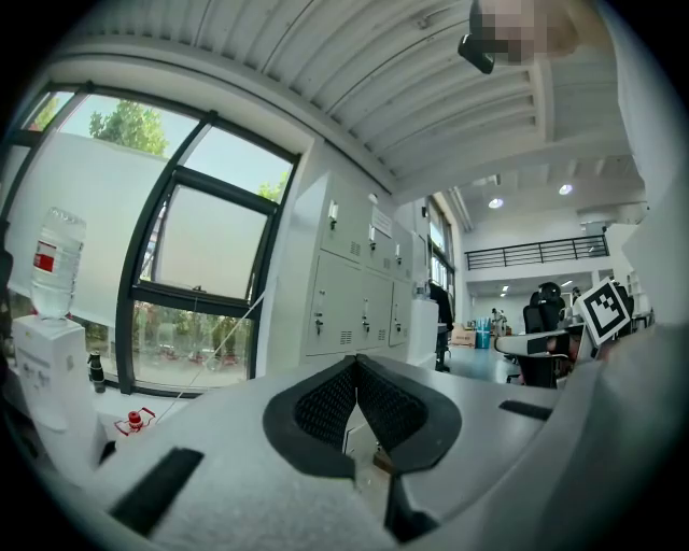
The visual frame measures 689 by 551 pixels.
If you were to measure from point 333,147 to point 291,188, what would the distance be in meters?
0.658

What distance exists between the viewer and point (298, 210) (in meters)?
0.946

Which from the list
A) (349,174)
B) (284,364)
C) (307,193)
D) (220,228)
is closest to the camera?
(284,364)

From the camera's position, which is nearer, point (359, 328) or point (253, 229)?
point (359, 328)

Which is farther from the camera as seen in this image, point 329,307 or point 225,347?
point 225,347

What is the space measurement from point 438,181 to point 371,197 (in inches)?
47.01

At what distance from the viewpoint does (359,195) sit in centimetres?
89.2

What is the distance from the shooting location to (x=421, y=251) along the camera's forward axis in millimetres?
1589

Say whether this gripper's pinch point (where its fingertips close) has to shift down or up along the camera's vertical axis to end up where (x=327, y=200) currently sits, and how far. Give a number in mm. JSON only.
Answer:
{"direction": "up", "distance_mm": 412}

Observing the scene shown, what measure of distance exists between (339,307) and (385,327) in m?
0.399

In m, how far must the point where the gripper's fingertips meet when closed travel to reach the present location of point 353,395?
0.032

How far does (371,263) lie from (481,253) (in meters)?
7.105

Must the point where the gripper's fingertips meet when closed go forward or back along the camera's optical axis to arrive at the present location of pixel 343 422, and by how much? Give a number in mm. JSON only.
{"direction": "back", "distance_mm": 26}

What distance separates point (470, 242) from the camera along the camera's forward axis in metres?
5.902

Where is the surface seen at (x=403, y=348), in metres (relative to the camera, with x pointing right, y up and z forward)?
(0.395, -0.529, 1.096)

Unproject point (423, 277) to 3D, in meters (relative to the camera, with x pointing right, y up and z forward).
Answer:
(0.709, -0.015, 1.465)

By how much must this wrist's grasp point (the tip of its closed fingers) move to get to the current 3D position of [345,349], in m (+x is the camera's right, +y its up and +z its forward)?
(-0.026, -0.297, 0.624)

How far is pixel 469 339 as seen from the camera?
3684 mm

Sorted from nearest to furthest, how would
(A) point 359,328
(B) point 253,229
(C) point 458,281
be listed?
(A) point 359,328 → (B) point 253,229 → (C) point 458,281

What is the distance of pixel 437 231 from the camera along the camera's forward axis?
4.568 m

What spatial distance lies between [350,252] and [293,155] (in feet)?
4.479

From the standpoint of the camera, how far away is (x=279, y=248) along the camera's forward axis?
1060mm

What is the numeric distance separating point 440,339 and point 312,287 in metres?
2.153

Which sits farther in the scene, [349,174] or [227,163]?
[349,174]

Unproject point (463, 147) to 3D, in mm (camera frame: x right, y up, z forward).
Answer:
(1254, 1401, 1286)

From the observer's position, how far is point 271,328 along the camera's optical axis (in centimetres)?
85.0

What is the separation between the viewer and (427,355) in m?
1.289
